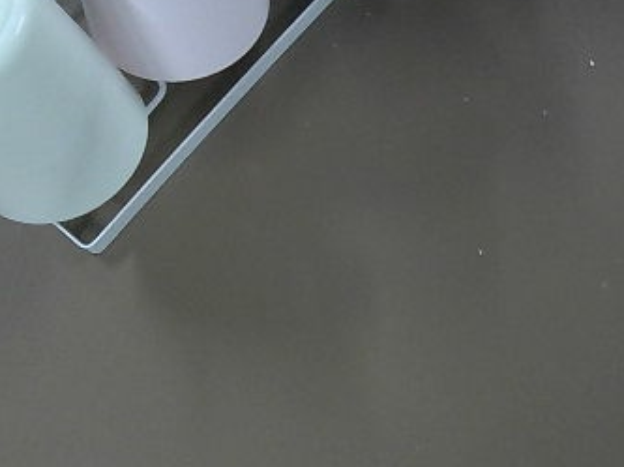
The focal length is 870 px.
How far back from the lens is the surface at (596, 437)? Reply in plain English.
Looking through the camera, the surface at (596, 437) is about 393 mm away.
What's the range from the camera to the surface at (525, 119)? Reply in plain English.
By my estimate, the surface at (525, 119) is 429 mm from the camera.
In this picture, how far from the camera is the surface at (336, 359)? Reply in plain English.
Looking through the camera, the surface at (336, 359) is about 414 mm away.
For the log: distance between the surface at (596, 437) and the surface at (499, 426)? Reply in plain English.
Measured point to point, the surface at (596, 437) and the surface at (499, 426) are 45 mm apart.
Is the camera more than 200 mm away from the surface at (499, 426)? (Y/N)
Y.
What's the depth of the surface at (559, 334) in this frame? Reply in plain English.
From the viewpoint of this photo, the surface at (559, 334) is 405 mm away.
